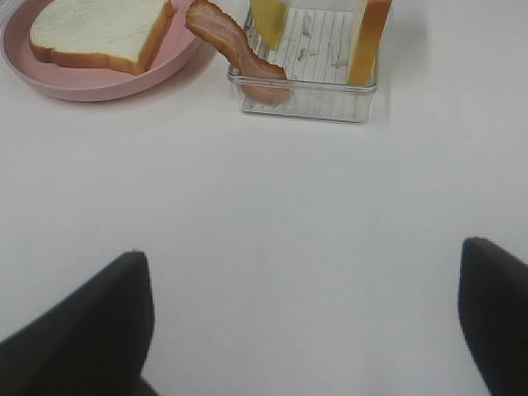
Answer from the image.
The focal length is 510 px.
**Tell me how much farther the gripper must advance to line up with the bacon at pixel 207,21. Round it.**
About 14 in

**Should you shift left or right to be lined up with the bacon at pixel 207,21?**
Left

